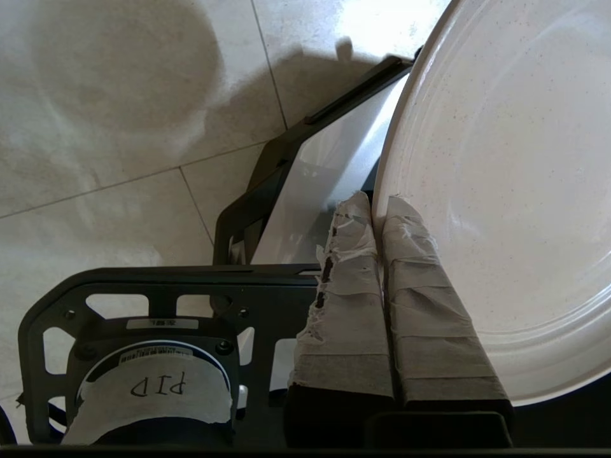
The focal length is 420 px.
range offset the point at (71,193) behind the point at (402,66)	22 cm.
the point at (294,81) distance from viewpoint	64 cm.
sensor-to-point at (65,176) distance	65 cm.
distance camera to the point at (307,213)	48 cm.
distance camera to the point at (353,66)	65 cm.
